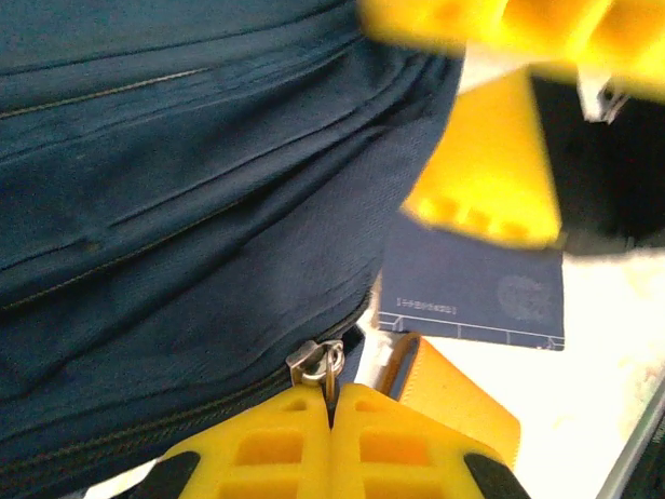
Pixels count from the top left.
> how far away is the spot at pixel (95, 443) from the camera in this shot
10.5 cm
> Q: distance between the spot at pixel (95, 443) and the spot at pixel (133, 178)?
6.8 cm
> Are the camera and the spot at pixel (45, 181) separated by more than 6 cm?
Yes
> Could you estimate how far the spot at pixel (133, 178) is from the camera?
11.1 cm
